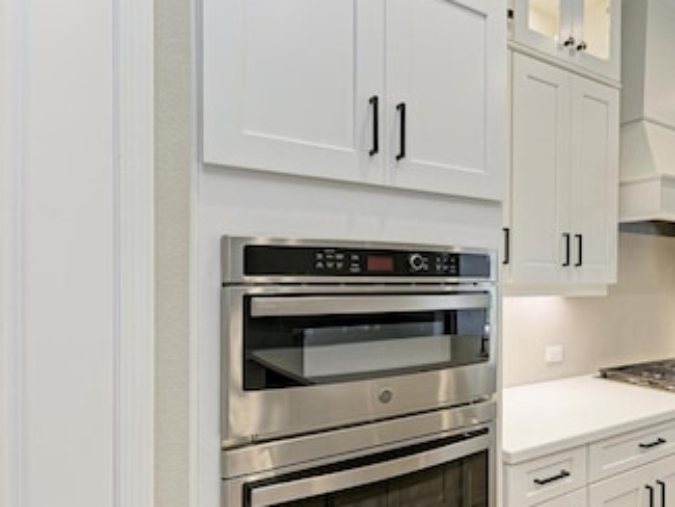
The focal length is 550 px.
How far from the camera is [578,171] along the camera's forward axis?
2177mm

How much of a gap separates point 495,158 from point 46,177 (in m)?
1.14

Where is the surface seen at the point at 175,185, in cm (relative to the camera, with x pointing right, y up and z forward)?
(-30, 13, 114)

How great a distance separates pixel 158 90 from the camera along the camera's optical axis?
43.9 inches

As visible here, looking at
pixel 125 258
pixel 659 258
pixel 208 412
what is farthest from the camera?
pixel 659 258

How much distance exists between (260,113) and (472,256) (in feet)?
2.15

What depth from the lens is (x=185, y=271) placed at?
1.15m

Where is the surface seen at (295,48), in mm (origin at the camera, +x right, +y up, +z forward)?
(-80, 453, 1294)

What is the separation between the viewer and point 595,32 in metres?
2.30

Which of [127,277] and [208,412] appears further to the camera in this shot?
[208,412]

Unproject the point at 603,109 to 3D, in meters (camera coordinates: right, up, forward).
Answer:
(1.16, 0.63, 2.27)

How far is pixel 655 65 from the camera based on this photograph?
255cm

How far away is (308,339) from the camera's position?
1.27m

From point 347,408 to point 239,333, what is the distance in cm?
31

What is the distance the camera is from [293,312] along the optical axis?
1235 mm

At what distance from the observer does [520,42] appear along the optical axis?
2.05 metres

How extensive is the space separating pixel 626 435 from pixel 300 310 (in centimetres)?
141

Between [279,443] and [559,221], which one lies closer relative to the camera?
[279,443]

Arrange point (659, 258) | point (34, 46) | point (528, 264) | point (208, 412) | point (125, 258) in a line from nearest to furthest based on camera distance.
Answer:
1. point (34, 46)
2. point (125, 258)
3. point (208, 412)
4. point (528, 264)
5. point (659, 258)

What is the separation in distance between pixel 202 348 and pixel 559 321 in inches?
78.6

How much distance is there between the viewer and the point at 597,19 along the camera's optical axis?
7.60 feet

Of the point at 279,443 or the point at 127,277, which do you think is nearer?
the point at 127,277

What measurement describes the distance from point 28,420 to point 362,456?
78 centimetres
